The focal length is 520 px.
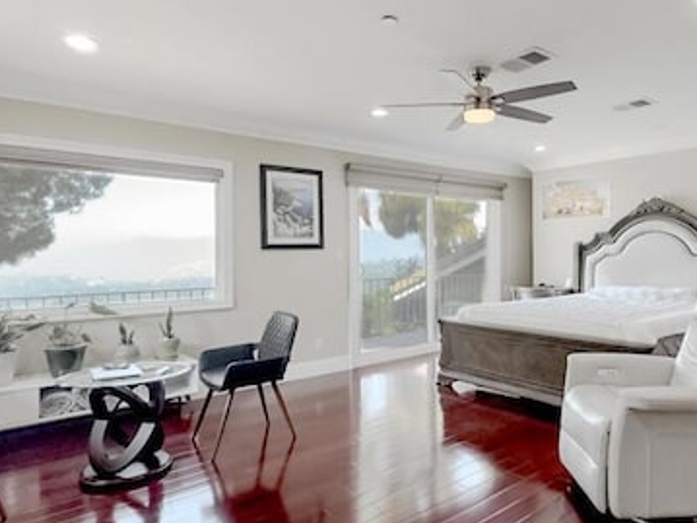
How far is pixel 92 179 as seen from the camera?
4.71 m

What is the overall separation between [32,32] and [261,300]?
2773mm

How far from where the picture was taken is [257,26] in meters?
3.02

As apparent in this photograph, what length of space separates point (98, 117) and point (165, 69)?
1069 millimetres

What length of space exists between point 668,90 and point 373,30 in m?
2.46

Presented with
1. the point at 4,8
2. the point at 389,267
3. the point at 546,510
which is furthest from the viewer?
the point at 389,267

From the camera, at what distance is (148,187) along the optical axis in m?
4.95

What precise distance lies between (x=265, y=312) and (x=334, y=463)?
2359 millimetres

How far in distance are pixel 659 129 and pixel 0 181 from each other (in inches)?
227

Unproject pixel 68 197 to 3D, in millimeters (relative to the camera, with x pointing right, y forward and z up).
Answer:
(-2148, 4628, 514)

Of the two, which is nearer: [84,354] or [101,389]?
[101,389]

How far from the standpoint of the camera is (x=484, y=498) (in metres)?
2.58

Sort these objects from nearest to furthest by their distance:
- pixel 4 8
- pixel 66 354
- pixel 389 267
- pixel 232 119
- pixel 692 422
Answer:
pixel 692 422 → pixel 4 8 → pixel 66 354 → pixel 232 119 → pixel 389 267

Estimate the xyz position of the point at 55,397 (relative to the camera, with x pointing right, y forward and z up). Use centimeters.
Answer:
(-197, 409, -94)

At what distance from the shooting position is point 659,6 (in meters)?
2.41

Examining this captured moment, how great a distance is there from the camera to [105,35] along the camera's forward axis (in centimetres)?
330

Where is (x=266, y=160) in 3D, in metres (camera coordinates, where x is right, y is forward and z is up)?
(-0.74, 5.33, 0.99)

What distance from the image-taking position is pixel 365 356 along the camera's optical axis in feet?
19.5

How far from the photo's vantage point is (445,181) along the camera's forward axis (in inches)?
253

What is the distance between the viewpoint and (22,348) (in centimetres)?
432

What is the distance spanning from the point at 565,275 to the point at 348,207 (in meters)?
3.13

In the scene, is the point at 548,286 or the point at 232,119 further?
the point at 548,286

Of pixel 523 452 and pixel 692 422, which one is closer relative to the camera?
pixel 692 422
